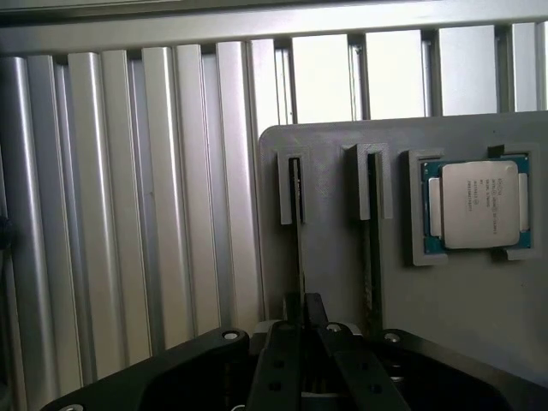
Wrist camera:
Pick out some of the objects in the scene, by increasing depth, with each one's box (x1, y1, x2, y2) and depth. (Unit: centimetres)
- silver CPU processor: [428, 161, 527, 249], 16.2 cm
- gray plastic tray: [258, 112, 548, 385], 17.6 cm

